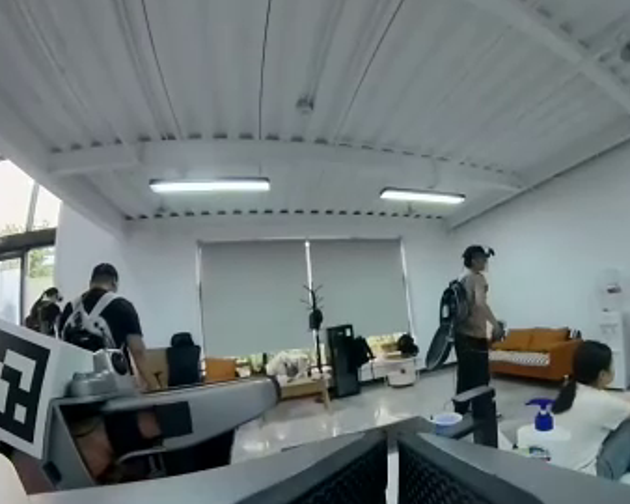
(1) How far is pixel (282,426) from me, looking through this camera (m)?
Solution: Depth: 2.81m.
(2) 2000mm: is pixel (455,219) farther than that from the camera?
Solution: yep
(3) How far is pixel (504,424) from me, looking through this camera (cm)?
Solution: 181cm from the camera.
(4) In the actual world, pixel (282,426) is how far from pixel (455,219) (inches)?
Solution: It comes to 167in.
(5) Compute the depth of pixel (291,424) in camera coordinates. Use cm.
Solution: I'd say 285cm.
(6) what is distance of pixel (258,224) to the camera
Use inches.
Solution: I'd say 176in.
